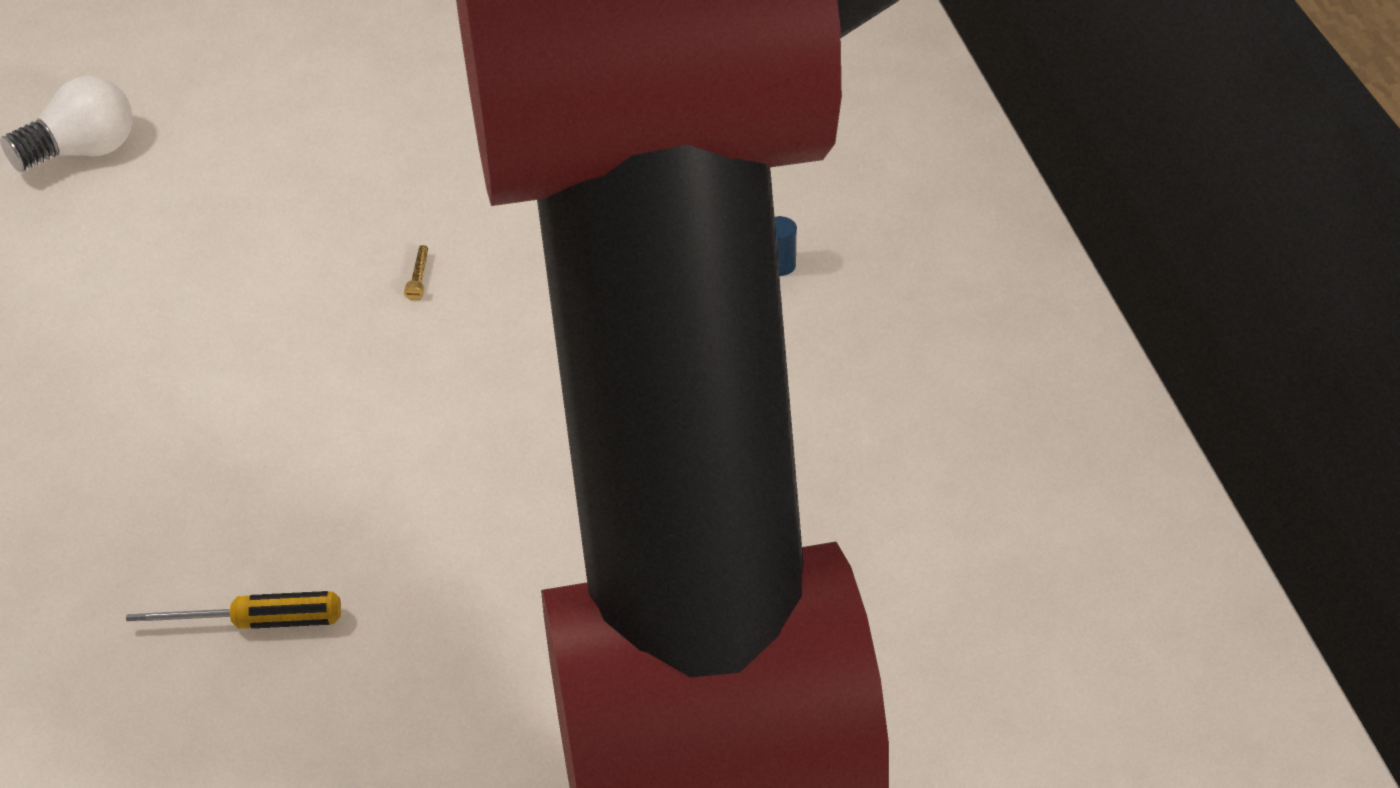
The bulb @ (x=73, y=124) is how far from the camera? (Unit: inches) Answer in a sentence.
The depth of the bulb @ (x=73, y=124) is 47.1 inches.

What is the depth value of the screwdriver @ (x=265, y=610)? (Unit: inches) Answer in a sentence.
From the viewpoint of this photo, the screwdriver @ (x=265, y=610) is 37.3 inches away.

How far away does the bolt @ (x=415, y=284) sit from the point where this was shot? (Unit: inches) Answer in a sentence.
Measured from the camera, the bolt @ (x=415, y=284) is 44.2 inches away.

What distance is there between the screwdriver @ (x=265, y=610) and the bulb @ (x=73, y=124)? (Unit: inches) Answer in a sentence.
The vector from the screwdriver @ (x=265, y=610) to the bulb @ (x=73, y=124) has a length of 16.2 inches.

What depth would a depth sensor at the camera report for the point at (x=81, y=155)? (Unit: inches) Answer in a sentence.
In camera coordinates, the point at (x=81, y=155) has a depth of 48.0 inches.

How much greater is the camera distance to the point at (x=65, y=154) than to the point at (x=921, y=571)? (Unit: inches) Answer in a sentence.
The camera's distance to the point at (x=65, y=154) is greater than its distance to the point at (x=921, y=571) by 9.1 inches.

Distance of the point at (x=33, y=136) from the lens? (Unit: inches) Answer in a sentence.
Measured from the camera, the point at (x=33, y=136) is 47.0 inches away.

